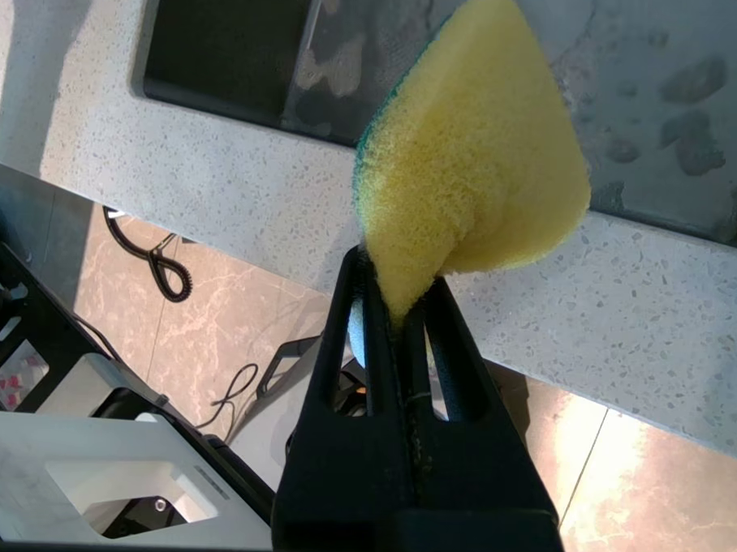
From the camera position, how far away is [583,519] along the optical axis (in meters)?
1.131

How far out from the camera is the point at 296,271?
1.236ft

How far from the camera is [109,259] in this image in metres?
1.714

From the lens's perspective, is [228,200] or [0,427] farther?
[228,200]

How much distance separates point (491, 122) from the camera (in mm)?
118

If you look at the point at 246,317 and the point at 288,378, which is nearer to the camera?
the point at 288,378

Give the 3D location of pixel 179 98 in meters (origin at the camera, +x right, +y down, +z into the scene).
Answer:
(-0.180, -0.169, 0.487)

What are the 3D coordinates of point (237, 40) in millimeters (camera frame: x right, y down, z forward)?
(-132, -237, 519)

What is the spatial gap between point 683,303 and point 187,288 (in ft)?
4.840

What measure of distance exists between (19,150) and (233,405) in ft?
3.634

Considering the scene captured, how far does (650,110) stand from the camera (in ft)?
1.515

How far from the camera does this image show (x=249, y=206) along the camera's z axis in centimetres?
39.3

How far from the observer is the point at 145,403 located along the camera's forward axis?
0.477 meters

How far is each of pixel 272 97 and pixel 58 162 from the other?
0.762ft

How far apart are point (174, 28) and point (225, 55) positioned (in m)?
0.062

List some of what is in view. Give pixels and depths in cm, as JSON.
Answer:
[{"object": "squeezed sponge", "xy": [473, 150], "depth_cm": 11.6}]

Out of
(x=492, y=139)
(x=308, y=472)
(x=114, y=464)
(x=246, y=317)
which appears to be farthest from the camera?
(x=246, y=317)

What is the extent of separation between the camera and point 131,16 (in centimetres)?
43.8
